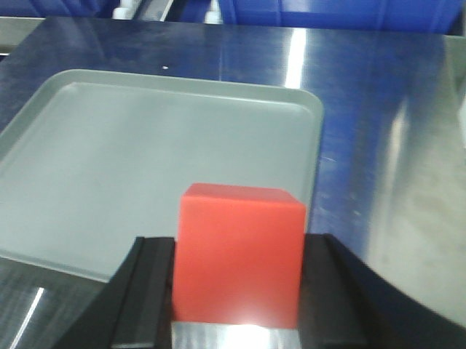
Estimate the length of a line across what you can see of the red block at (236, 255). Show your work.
Physical span ≈ 3.3 cm
Opposite edges: (176, 251), (301, 260)
Span in the image = √((301 - 176)² + (260 - 251)²) = 125 px
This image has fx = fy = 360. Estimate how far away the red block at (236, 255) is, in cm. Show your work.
Depth = focal length · physical span / span in the image = 360 · 3.3 / 125 = 9.5 cm
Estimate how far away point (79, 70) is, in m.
0.45
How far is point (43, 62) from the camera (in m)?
0.51
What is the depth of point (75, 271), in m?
0.30
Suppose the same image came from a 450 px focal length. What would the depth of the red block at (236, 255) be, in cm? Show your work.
Depth = focal length · physical span / span in the image = 450 · 3.3 / 125 = 11.9 cm
